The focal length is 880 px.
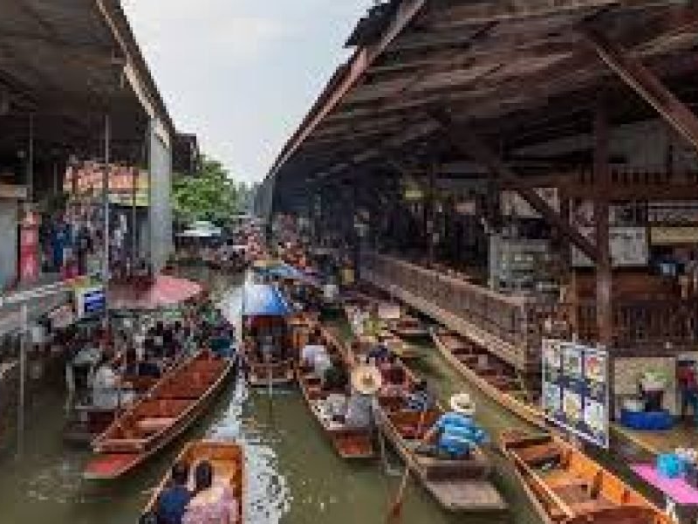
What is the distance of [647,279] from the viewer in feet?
48.6

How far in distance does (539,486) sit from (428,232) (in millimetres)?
17643

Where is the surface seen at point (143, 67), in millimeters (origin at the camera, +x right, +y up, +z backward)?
(-3616, 3417, -15470)

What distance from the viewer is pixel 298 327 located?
942 inches

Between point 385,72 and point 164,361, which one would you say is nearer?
point 385,72

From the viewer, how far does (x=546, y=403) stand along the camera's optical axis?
1443cm

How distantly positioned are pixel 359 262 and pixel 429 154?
15.2m

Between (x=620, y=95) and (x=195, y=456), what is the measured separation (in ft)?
28.6

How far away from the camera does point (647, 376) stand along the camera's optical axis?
13.7 m

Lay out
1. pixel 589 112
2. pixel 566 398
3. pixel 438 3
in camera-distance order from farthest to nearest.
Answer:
pixel 589 112
pixel 566 398
pixel 438 3

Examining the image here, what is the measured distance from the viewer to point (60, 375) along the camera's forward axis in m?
22.0

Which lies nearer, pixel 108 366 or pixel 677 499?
pixel 677 499

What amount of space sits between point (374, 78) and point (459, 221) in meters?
19.4

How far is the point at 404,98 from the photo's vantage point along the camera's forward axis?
507 inches

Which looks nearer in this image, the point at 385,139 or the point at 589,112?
the point at 589,112

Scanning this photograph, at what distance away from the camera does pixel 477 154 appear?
1528cm

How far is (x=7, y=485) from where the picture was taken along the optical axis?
44.5 feet

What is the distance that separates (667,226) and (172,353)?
11.9 m

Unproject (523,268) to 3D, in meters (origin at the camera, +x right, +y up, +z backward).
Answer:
(3.87, -0.15, -19.44)

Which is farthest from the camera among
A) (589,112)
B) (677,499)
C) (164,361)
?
(164,361)

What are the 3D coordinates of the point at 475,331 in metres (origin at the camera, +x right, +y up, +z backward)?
(2.76, -1.51, -19.05)

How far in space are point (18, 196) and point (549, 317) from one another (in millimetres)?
15474

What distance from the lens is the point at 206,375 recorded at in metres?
19.5
